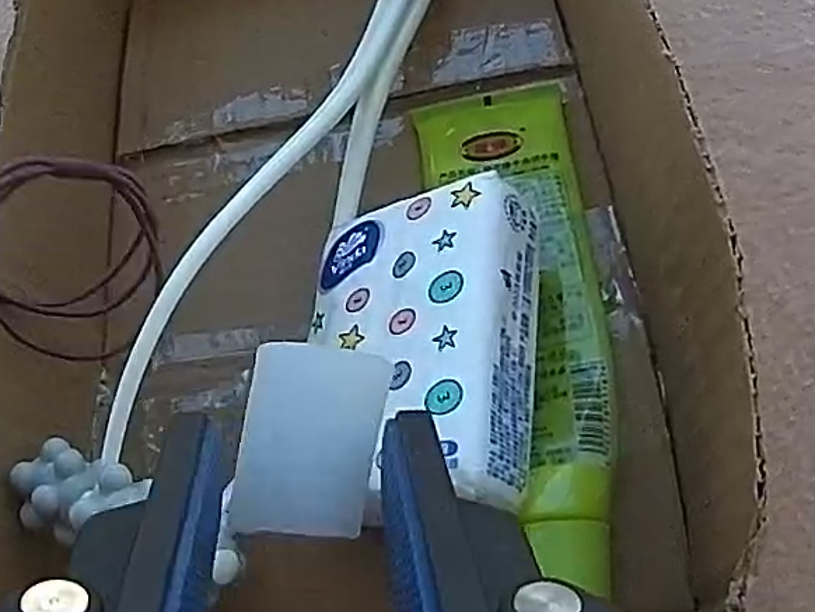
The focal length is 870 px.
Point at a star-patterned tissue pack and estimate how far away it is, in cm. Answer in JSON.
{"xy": [443, 310], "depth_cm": 17.9}
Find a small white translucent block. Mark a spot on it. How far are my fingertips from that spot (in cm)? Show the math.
Where the fingertips would meet: at (306, 454), depth: about 12.9 cm
Small white translucent block: at (310, 450), depth: about 11.4 cm
Ahead = object depth - fingertip depth = 11.4 - 12.9 = -1.5 cm
Right of the fingertips: about 0.0 cm
Down from the fingertips: about -0.5 cm
Straight-line distance = sqrt(ahead^2 + right^2 + down^2) = sqrt((-1.5)^2 + 0.0^2 + (-0.5)^2) = 1.6 cm
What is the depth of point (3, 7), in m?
0.363
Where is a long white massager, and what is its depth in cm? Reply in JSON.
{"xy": [380, 72], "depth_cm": 24.4}
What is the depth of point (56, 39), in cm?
26.8
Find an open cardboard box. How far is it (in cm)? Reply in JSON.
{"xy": [660, 86], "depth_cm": 18.2}
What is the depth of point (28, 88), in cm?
24.7
